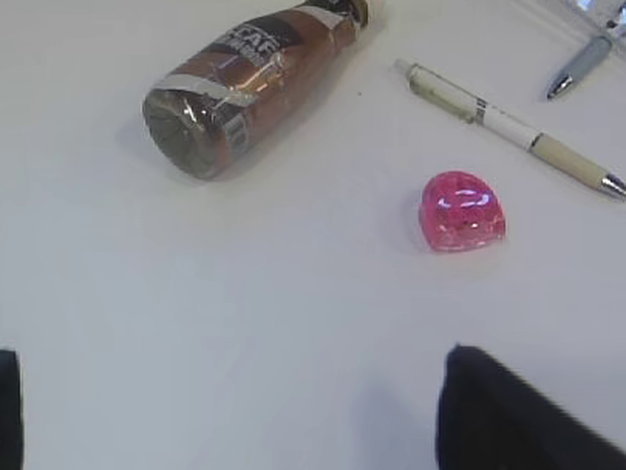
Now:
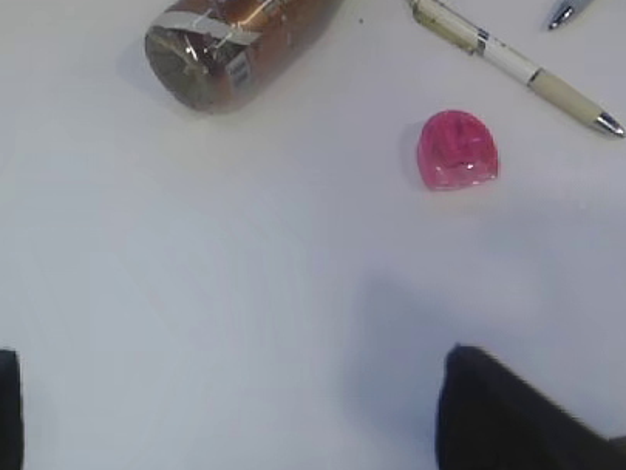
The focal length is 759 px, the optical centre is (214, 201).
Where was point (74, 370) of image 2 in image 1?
[60, 438]
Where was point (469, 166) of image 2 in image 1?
[473, 225]
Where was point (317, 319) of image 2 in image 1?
[319, 383]
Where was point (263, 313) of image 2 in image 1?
[262, 377]
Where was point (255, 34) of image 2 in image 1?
[253, 97]
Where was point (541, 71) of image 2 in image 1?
[542, 136]
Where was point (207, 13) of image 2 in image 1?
[207, 77]
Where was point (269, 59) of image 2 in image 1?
[268, 123]
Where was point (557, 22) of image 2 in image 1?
[554, 92]
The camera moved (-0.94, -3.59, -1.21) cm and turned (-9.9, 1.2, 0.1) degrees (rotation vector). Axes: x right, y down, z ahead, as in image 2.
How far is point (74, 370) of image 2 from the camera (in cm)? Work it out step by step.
Same point in image 1: (60, 438)
Lens distortion: small
With the camera's turn undone = (60, 438) rotated by (9.9, -1.2, -0.1) degrees = (50, 301)
Shift in y = 301 - 370 = -69 px
Pixels from centre = 301 - 201 = 100 px
Depth = (focal length * move down - pixels from centre * move ahead) / shift = (759 * (-3.59) - 100 * (-1.21)) / (-69) = (-2724.81 - (-121)) / (-69) = -2603.81 / (-69) = 37.7 cm
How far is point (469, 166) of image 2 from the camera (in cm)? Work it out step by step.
Same point in image 1: (473, 225)
Lens distortion: small
With the camera's turn undone = (473, 225) rotated by (9.9, -1.2, -0.1) degrees = (458, 93)
Shift in y = 93 - 166 = -73 px
Pixels from centre = 93 - 201 = -108 px
Depth = (focal length * move down - pixels from centre * move ahead) / shift = (759 * (-3.59) - (-108) * (-1.21)) / (-73) = (-2724.81 - 130.68) / (-73) = -2855.49 / (-73) = 39.1 cm
